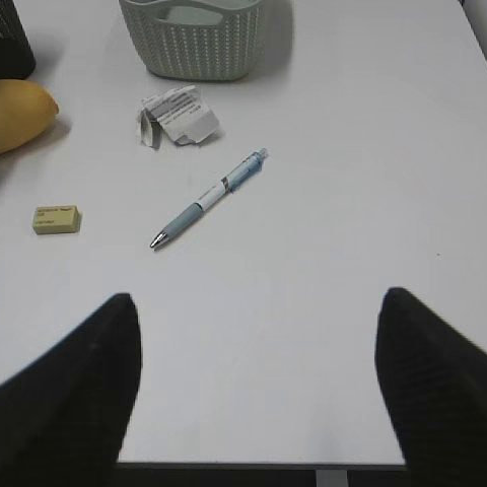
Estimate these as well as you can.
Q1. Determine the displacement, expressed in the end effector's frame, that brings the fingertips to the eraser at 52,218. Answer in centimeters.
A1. 16.4 centimeters to the left, 8.8 centimeters down, 27.4 centimeters forward

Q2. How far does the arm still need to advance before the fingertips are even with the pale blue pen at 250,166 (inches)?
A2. ~13.0 inches

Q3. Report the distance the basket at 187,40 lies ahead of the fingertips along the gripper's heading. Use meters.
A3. ~0.414 meters

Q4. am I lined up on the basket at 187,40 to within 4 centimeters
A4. no

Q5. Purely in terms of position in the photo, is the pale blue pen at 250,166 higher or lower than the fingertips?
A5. higher

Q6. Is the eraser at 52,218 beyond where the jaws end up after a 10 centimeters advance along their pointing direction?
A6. yes

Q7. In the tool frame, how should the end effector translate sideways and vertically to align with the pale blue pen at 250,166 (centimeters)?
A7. 0.5 centimeters to the left, 6.4 centimeters down

